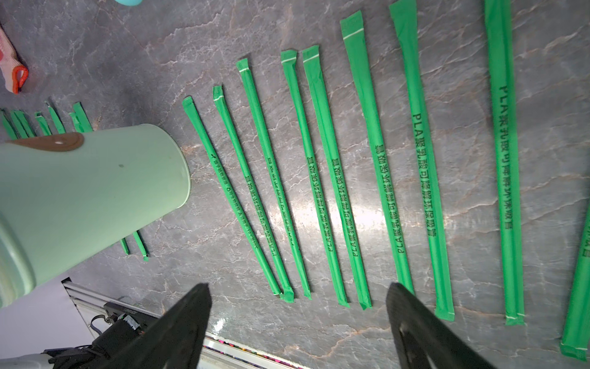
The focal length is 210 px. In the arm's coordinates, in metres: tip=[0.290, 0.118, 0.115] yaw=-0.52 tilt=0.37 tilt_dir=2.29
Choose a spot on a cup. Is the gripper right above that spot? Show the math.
Cup: pixel (79, 198)
Going straight down, the gripper lands at: (337, 201)
Offset right in the picture ≈ -0.184 m
Offset up in the picture ≈ 0.012 m
Picture right, in the arm's axes = (cos(yaw), sin(yaw)) = (cos(-0.52), sin(-0.52)) = (0.868, -0.497)
Picture up, in the arm's axes = (-sin(yaw), cos(yaw)) = (0.497, 0.868)
Move = offset right × picture right + offset up × picture up = -0.184 × (0.868, -0.497) + 0.012 × (0.497, 0.868) = (-0.154, 0.102) m
New position = tip + move = (0.290, 0.118) + (-0.154, 0.102) = (0.136, 0.220) m
Length of the move = √((-0.154)² + 0.102²) = 0.185 m
Lined up (within 0.02 m)? 0.185 ≥ 0.02, so no
